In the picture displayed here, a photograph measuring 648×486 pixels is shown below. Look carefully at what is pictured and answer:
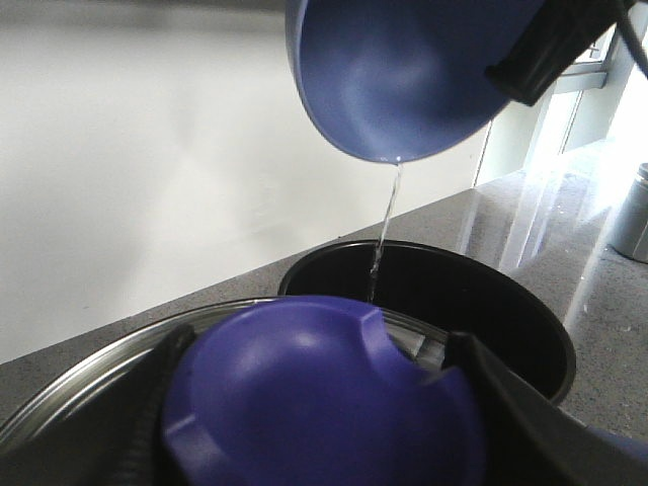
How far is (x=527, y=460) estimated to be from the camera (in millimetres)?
70

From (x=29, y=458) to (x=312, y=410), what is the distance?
44 millimetres

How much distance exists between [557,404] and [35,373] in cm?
37.3

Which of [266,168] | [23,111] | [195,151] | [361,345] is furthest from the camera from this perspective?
[266,168]

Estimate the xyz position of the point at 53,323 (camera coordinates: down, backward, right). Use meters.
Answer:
(0.083, -0.416, -0.224)

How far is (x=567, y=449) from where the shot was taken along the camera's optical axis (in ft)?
0.219

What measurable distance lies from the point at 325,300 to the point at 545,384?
20.6cm

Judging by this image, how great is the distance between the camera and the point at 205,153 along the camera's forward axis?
0.457 metres

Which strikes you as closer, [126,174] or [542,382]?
[542,382]

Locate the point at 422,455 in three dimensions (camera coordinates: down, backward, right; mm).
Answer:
(39, -83, 16)

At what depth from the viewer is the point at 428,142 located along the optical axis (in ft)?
0.965

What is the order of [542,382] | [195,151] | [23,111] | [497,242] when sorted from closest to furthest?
[542,382] → [23,111] → [195,151] → [497,242]

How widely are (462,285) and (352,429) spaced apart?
0.298 m

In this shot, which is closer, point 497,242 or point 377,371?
point 377,371

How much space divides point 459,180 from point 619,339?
0.387m

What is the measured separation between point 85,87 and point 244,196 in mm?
190

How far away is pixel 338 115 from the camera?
0.896 ft

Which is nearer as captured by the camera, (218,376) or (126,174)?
(218,376)

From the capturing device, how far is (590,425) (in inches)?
16.37

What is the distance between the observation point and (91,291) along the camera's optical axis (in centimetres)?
43.1

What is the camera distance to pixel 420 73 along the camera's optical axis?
0.299 meters

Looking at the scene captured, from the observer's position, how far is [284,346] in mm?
99

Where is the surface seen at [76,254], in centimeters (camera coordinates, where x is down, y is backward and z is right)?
(2.6, -40.7, -20.1)
